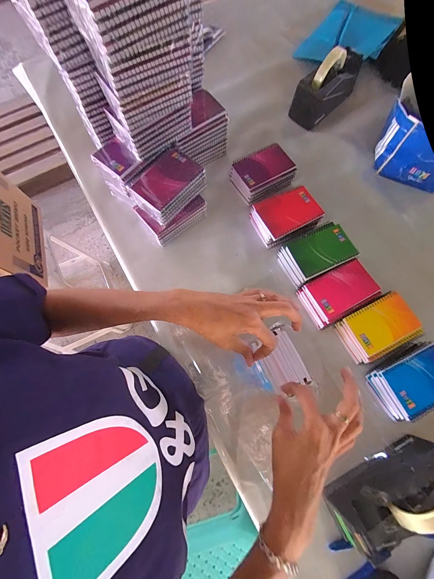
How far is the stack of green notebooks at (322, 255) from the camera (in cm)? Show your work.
Endpoints: (283, 270), (347, 236)
True size ~ 15.6 cm
Apparent size = sqrt((347 - 283)**2 + (270 - 236)**2) = 72 px
Focal length ~ 250 px
Depth = focal length * true size / apparent size = 250 * 15.6 / 72 = 54.2 cm
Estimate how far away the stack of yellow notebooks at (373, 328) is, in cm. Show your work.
Endpoints: (345, 348), (411, 310)
True size ~ 15.1 cm
Apparent size = sqrt((411 - 345)**2 + (348 - 310)**2) = 76 px
Depth = focal length * true size / apparent size = 250 * 15.1 / 76 = 49.7 cm
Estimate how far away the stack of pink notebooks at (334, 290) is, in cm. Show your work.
Endpoints: (306, 312), (370, 275)
True size ~ 15.5 cm
Apparent size = sqrt((370 - 306)**2 + (312 - 275)**2) = 74 px
Depth = focal length * true size / apparent size = 250 * 15.5 / 74 = 52.4 cm
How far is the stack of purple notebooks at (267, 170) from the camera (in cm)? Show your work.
Endpoints: (234, 187), (291, 159)
True size ~ 15.2 cm
Apparent size = sqrt((291 - 234)**2 + (187 - 159)**2) = 64 px
Depth = focal length * true size / apparent size = 250 * 15.2 / 64 = 59.4 cm
